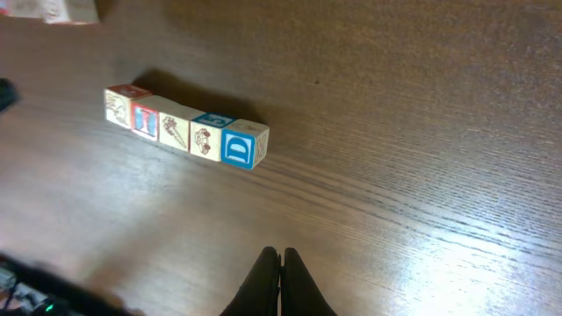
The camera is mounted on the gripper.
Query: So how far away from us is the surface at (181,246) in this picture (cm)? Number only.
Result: 34.8
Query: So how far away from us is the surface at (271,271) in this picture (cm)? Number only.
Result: 7.5
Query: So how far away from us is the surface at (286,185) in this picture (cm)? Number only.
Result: 26.2
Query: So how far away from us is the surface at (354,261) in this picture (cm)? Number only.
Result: 26.8
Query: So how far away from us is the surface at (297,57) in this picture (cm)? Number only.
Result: 21.6
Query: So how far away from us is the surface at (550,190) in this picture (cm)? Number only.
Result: 19.1
